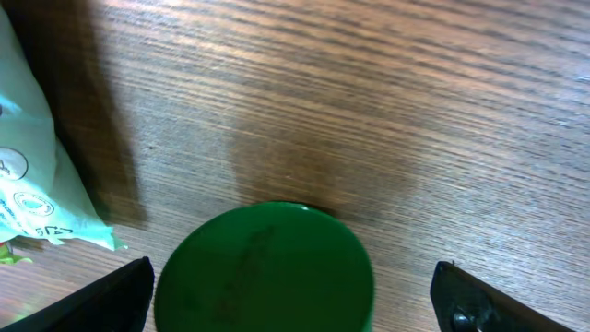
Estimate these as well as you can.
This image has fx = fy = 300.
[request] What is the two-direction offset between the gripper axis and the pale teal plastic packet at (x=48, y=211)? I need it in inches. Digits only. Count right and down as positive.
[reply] [-3.5, -0.4]
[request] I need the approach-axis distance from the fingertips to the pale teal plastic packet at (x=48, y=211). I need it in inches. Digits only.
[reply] 0.7
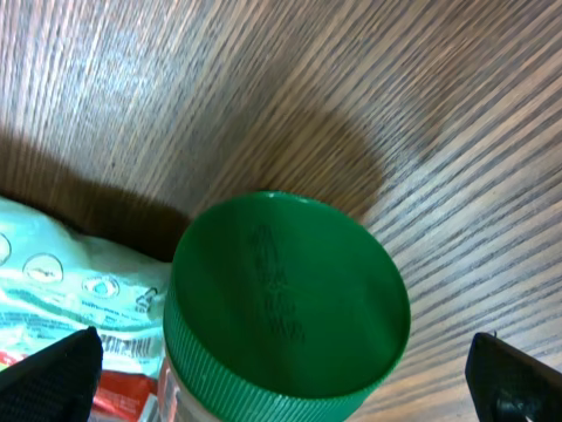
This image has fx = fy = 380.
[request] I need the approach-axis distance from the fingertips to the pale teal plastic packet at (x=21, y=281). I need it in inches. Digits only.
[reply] 1.4
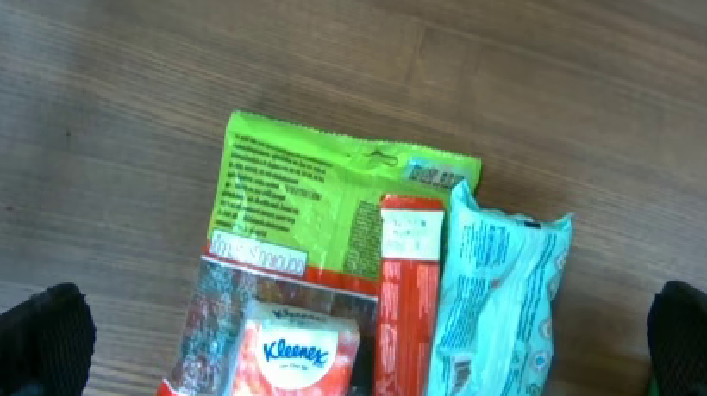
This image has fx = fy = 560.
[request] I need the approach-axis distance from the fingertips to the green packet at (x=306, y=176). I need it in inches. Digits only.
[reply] 6.8
